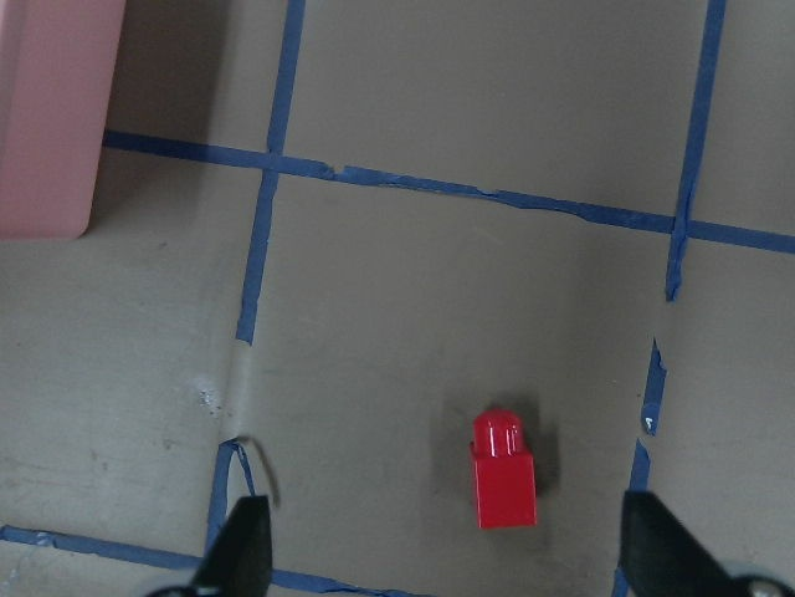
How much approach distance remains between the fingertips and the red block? Approx. 14 centimetres
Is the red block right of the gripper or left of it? Right
